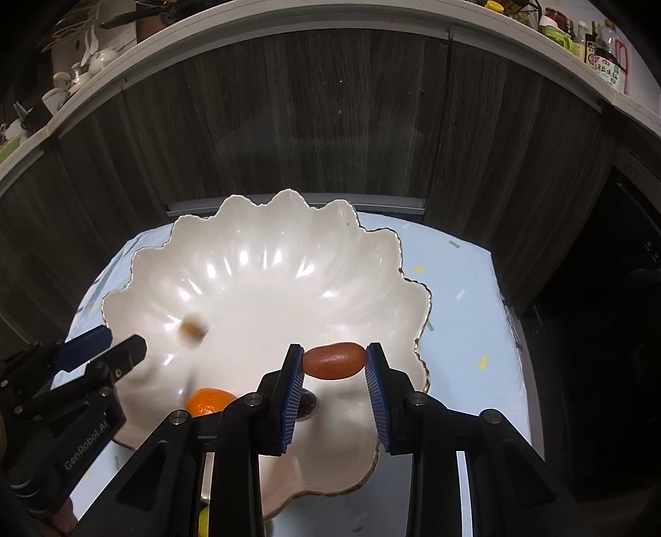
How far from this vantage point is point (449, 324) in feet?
0.727

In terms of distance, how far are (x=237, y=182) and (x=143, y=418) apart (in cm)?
44.1

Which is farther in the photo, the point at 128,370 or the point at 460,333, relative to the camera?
the point at 460,333

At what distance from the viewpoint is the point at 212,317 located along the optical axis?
0.237 m

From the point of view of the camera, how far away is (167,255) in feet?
0.757

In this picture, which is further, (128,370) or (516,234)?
(516,234)

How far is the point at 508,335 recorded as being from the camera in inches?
7.97

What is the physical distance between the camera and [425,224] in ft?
1.621

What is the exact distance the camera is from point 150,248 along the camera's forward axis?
21.8 centimetres

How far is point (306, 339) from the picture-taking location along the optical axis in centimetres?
22.1

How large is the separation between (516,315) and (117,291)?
933mm

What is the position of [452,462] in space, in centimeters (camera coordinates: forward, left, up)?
(4.5, -2.8, -4.3)

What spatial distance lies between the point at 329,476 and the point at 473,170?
0.487 m

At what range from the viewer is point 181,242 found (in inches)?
9.41

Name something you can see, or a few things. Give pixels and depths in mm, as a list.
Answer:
- reddish oblong fruit [334, 360]: 109 mm

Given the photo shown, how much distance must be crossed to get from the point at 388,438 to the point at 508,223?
565 mm

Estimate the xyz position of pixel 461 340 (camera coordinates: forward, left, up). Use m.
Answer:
(0.210, -0.116, -0.051)

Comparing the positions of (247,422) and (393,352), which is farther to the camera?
(393,352)
